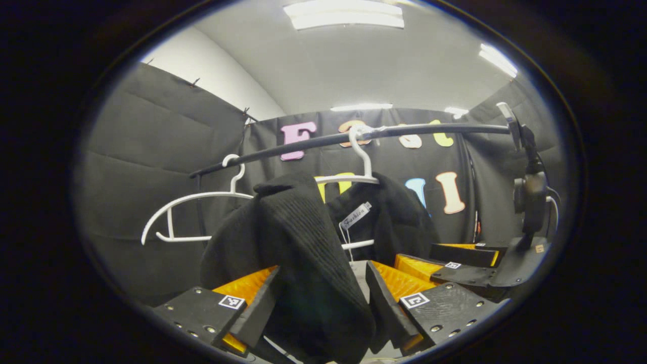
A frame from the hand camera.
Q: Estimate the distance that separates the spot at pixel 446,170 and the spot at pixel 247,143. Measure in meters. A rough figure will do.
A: Just about 1.47 m.
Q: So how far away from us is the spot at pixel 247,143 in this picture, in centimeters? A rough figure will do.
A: Estimated at 112 cm.
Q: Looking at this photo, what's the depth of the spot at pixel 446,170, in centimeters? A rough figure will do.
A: Estimated at 86 cm.
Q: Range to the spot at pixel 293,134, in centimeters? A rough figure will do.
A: 107 cm from the camera.
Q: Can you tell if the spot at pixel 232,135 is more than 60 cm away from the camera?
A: yes
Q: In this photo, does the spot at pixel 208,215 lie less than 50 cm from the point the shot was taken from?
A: no
